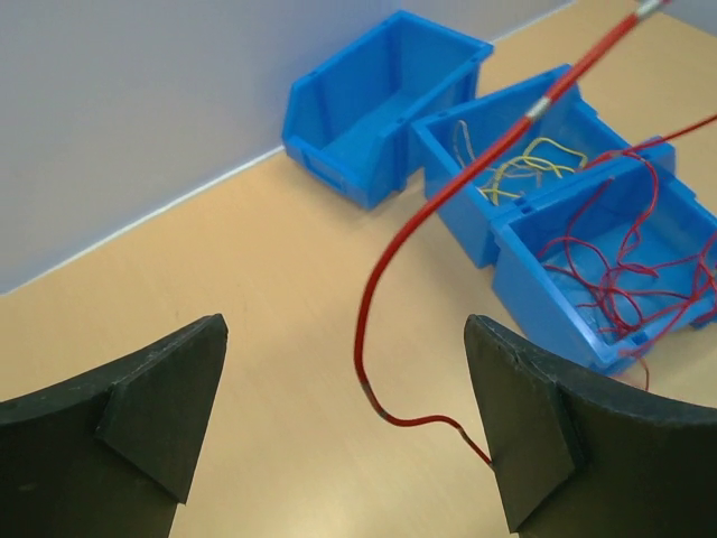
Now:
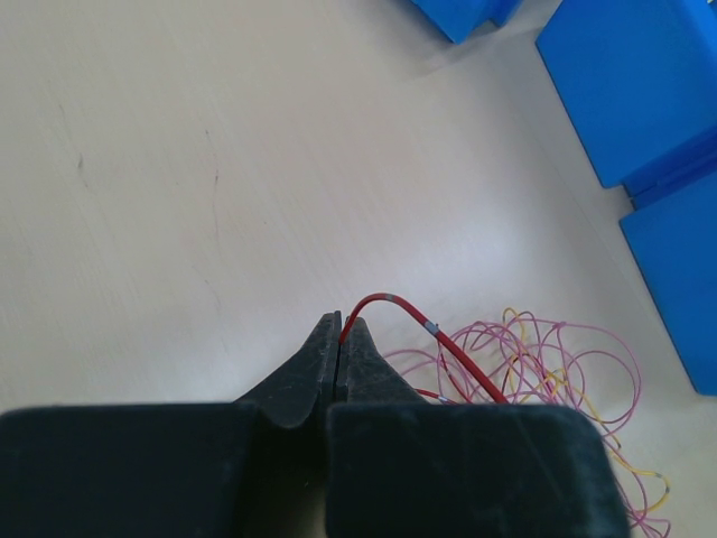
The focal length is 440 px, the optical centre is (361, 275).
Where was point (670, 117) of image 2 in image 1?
[477, 223]
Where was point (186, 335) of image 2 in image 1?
[232, 393]
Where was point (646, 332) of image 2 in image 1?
hidden
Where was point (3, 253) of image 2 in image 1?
hidden
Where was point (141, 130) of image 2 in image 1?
[206, 290]
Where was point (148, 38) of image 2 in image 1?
[208, 244]
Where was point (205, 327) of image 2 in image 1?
[242, 388]
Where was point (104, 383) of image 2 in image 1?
hidden
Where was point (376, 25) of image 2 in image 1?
[328, 209]
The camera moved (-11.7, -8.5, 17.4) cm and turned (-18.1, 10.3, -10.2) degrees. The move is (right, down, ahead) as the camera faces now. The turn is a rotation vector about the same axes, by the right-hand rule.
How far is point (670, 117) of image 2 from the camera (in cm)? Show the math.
Match in image 1: (477, 223)
Lens distortion: small
Corrected for the turn = (477, 223) rotated by (18.1, -10.3, 10.2) degrees = (422, 93)
Parallax in x = 422 - 670 = -248 px
Pixels from centre = 422 - 361 = 61 px
Depth = (focal length · move right - pixels from centre · move ahead) / parallax = (440 · (-11.7) - 61 · 17.4) / (-248) = (-5148 - 1061.4) / (-248) = -6209.4 / (-248) = 25.0 cm
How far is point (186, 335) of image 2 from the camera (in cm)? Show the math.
Match in image 1: (232, 393)
Lens distortion: small
Corrected for the turn = (232, 393) rotated by (18.1, -10.3, 10.2) degrees = (137, 222)
Parallax in y = 222 - 335 = -113 px
Pixels from centre = 222 - 275 = -53 px
Depth = (focal length · move down - pixels from centre · move ahead) / parallax = (440 · (-8.5) - (-53) · 17.4) / (-113) = (-3740 - (-922.2)) / (-113) = -2817.8 / (-113) = 24.9 cm
